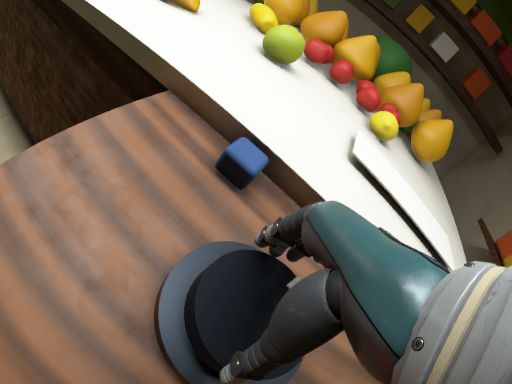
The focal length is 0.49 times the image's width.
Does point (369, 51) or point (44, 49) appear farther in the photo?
point (369, 51)

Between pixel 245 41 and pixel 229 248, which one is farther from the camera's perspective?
pixel 245 41

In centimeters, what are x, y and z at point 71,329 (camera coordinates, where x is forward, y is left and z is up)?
(13.2, 13.8, -10.2)

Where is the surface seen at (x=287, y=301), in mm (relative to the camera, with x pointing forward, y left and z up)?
(99, -13, -46)

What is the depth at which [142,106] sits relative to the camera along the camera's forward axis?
30.6 cm

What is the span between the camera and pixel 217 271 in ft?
0.60

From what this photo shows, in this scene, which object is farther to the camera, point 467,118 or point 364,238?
point 467,118

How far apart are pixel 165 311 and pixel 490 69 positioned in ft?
10.04

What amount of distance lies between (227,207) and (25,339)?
0.806ft

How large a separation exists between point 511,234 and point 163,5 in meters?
1.99

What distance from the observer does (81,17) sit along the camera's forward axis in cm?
35.9

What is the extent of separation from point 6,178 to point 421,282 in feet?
0.99

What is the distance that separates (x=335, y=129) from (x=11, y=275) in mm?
594

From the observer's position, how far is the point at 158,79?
13.93 inches

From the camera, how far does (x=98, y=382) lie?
12.0 centimetres

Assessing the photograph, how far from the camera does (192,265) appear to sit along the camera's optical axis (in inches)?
8.02

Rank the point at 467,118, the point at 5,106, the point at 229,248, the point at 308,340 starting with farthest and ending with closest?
the point at 467,118, the point at 5,106, the point at 229,248, the point at 308,340

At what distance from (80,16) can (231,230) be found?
560mm

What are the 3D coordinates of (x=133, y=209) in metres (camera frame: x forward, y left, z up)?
(0.222, 0.118, -0.017)

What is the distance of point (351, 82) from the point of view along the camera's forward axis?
117.3cm

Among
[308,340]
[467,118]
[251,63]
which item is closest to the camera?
[308,340]

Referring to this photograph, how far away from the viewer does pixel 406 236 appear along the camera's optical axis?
443 millimetres

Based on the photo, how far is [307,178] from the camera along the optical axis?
1.133 feet
